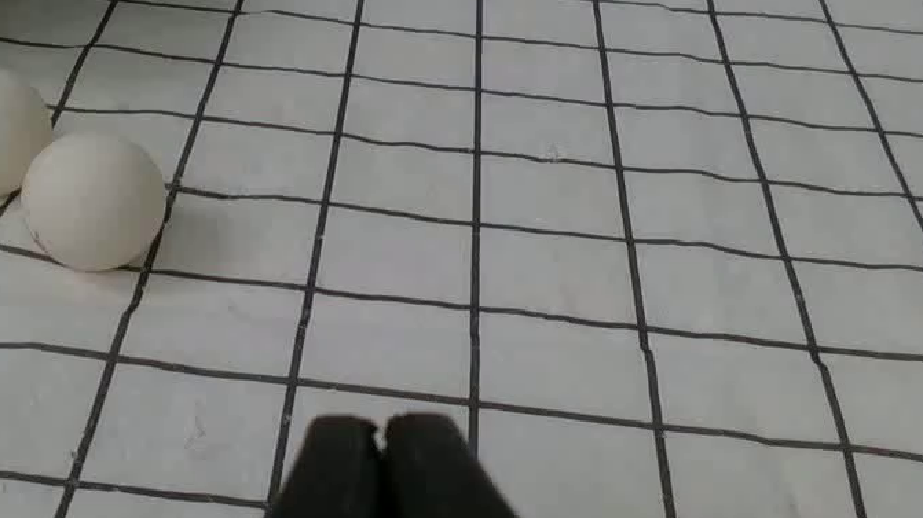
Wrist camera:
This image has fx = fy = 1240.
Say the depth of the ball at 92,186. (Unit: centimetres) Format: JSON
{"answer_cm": 34.2}
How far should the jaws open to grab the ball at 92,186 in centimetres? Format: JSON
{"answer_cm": 3.9}
